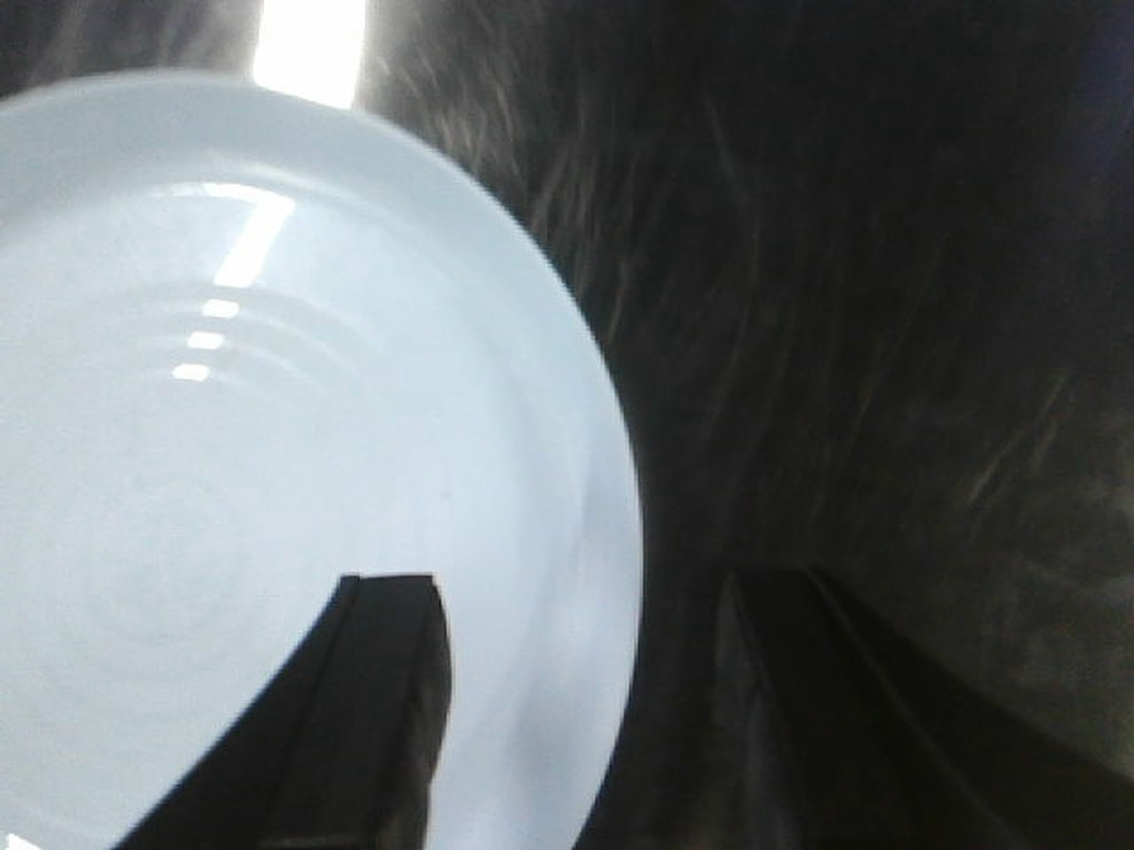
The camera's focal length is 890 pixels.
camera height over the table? The camera is at 18.3 cm.
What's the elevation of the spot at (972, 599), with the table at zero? Its height is 0.0 cm.
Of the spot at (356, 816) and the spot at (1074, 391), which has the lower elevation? It's the spot at (1074, 391).
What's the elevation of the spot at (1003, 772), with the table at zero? It's 10.6 cm up.
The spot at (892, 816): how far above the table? Its height is 10.8 cm.
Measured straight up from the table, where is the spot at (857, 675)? Its height is 9.1 cm.
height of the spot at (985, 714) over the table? It's 9.7 cm up.
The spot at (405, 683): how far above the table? Its height is 9.3 cm.
